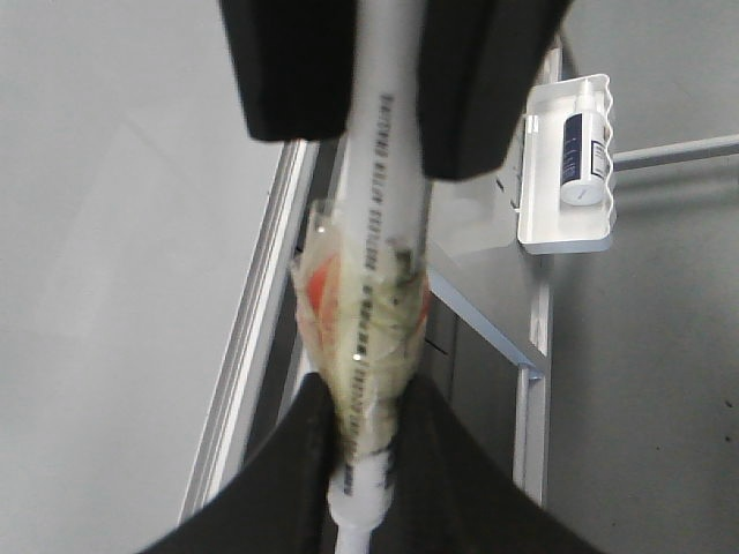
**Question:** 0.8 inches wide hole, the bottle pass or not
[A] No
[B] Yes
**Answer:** [A]

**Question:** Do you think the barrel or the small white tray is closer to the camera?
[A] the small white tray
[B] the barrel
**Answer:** [B]

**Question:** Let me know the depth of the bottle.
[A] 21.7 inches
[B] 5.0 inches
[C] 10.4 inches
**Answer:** [A]

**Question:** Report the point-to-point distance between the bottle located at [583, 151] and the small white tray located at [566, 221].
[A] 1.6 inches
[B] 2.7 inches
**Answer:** [B]

